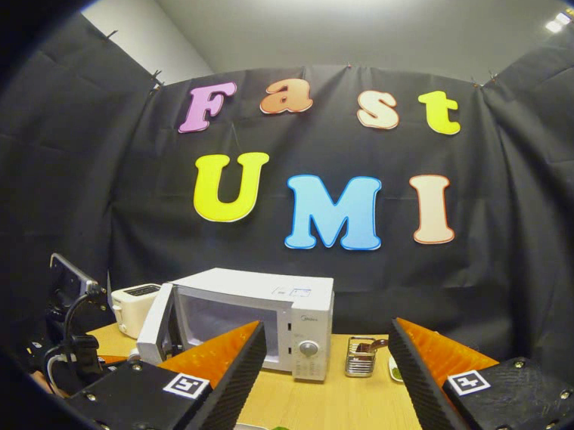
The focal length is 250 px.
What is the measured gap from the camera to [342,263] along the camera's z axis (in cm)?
82.6

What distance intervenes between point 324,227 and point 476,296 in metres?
0.69

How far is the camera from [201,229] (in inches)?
36.70

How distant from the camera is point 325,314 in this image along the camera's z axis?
0.45m

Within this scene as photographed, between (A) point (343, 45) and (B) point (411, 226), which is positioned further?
(A) point (343, 45)

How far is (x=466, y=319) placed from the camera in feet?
2.15

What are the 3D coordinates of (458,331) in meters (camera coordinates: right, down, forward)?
(0.640, 0.514, 0.651)

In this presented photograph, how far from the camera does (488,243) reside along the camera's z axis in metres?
0.69

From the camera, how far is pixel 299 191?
2.935ft

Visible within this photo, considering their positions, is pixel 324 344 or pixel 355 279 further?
pixel 355 279

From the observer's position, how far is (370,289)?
787mm

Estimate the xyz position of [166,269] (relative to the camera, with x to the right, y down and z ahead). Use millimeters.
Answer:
(-528, 255, 930)

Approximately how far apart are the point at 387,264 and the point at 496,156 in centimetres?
72.3

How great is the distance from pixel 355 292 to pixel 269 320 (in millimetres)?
406

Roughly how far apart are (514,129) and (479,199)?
1.343 ft

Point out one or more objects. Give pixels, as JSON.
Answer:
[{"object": "microwave oven", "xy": [263, 317]}]

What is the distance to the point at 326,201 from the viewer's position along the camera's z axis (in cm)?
87.2

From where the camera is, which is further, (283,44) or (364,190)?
(283,44)
